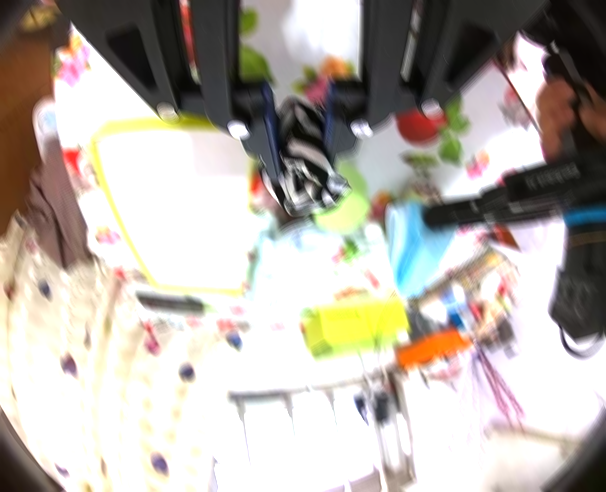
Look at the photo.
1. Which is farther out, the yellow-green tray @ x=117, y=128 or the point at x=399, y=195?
the point at x=399, y=195
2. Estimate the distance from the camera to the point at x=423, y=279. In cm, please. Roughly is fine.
17 centimetres
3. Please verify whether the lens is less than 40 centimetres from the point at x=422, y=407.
no
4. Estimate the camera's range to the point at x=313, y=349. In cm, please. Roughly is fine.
59 centimetres
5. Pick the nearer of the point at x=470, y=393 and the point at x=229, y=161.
the point at x=229, y=161
